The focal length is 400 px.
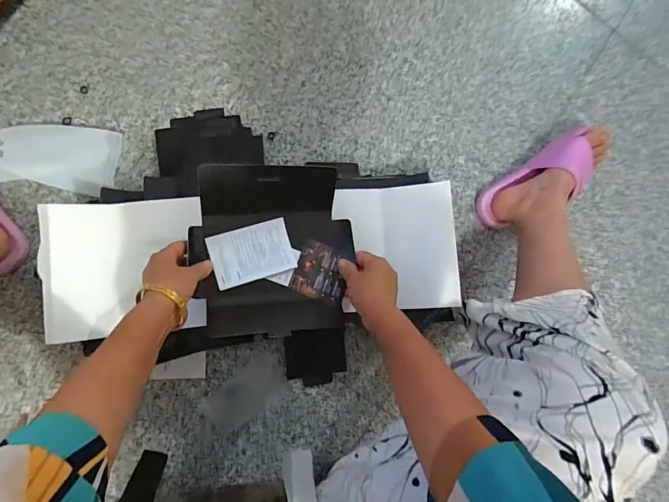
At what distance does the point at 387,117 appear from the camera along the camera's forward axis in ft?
2.260

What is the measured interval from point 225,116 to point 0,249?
1.248ft

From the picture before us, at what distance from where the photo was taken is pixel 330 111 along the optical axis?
26.33 inches

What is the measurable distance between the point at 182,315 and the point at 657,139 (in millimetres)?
891

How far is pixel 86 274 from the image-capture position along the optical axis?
1.659 ft

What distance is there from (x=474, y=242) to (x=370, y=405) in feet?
1.066

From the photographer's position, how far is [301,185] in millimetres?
523

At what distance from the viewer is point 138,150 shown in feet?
1.978

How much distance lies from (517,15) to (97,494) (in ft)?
2.957

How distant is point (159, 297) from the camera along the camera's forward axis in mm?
391

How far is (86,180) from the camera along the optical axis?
22.89 inches

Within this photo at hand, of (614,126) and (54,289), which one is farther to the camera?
(614,126)

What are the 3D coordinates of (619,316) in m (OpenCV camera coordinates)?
(0.508, 0.118, 0.749)

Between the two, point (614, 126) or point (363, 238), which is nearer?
point (363, 238)

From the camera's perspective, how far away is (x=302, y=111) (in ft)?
2.157

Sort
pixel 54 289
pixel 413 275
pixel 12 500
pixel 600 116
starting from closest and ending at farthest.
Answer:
1. pixel 12 500
2. pixel 54 289
3. pixel 413 275
4. pixel 600 116

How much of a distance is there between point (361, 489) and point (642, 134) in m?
0.803

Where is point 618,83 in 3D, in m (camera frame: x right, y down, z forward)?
(0.515, -0.307, 0.762)

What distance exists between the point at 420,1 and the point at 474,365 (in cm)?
61.6

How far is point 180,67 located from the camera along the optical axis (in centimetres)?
62.2

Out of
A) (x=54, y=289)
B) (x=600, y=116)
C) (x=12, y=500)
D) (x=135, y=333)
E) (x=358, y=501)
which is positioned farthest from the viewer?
(x=600, y=116)

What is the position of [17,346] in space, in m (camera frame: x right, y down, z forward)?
(-0.478, 0.144, 0.561)
